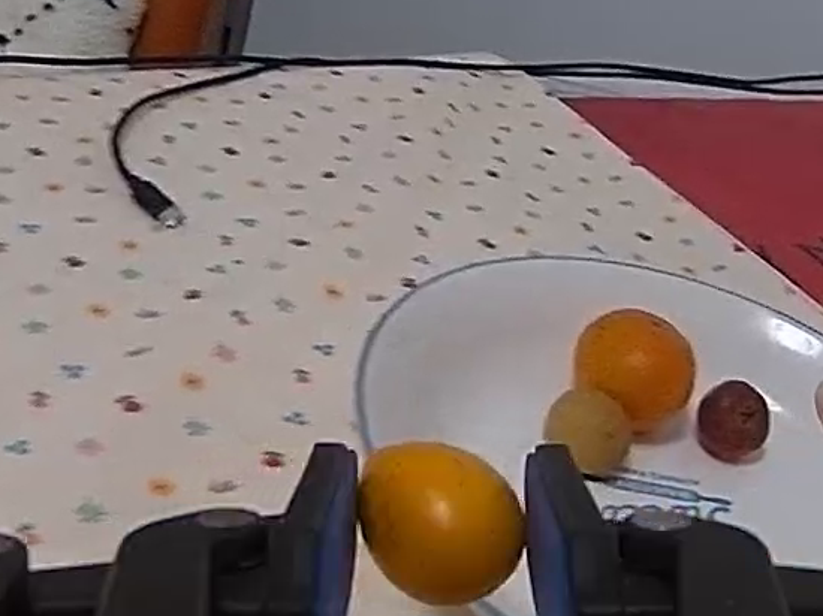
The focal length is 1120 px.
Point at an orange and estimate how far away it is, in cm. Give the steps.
Pixel: (627, 353)
Endpoints: (588, 326), (686, 402)
Size in pixels = √((686 - 588)² + (402 - 326)²) = 124 px
Actual size ≈ 4.1 cm
Depth = focal length × actual size / size in pixels = 1120 × 4.1 / 124 = 37.0 cm
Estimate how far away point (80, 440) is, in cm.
30.6
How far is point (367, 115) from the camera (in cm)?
57.0
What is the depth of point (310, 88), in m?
0.587
